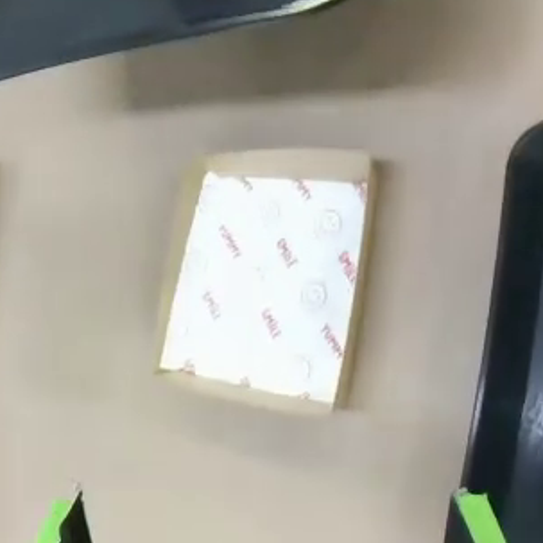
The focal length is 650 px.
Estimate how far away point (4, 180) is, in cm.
58.3
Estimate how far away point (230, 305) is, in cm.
41.2
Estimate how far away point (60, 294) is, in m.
0.51
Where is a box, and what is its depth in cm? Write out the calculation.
Location: (271, 284)
Edges: (248, 401), (282, 149)
Span in pixels = √((282 − 248)² + (401 − 149)²) = 254 px
Actual span ≈ 16.0 cm
Distance from the camera = focal length × actual span ÷ span in pixels = 650 × 16.0 ÷ 254 = 40.9 cm
